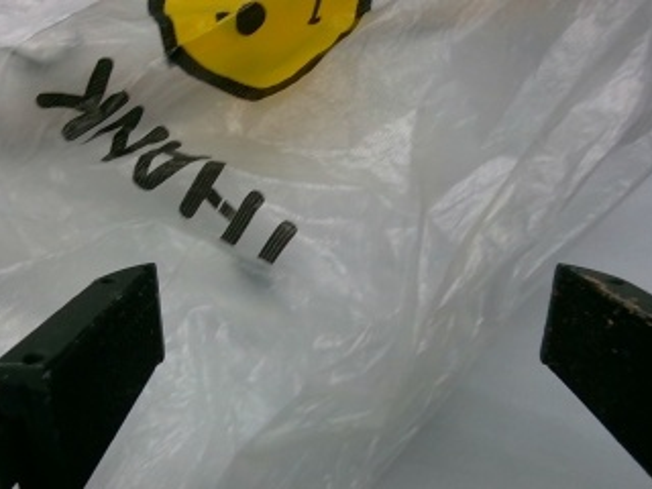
Compute the depth of the point at [469, 66] in camera coordinates. 8 inches
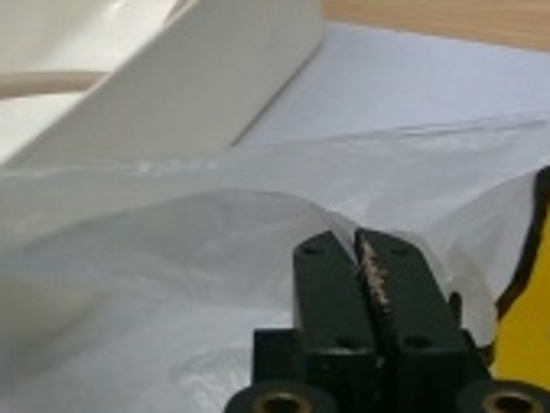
Compute the depth of the point at [440, 326] in camera coordinates. 3 inches
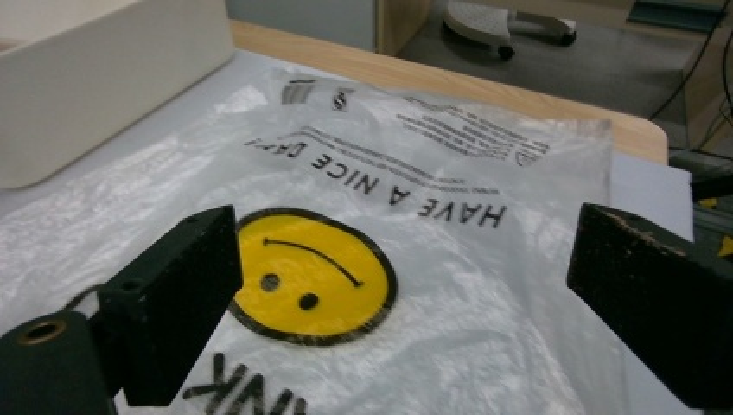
Compute the depth of the point at [374, 187] in camera coordinates. 11 inches
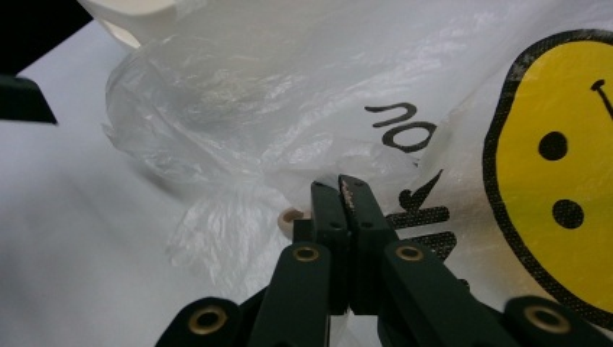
Compute the depth of the point at [57, 110] in camera coordinates. 14 inches
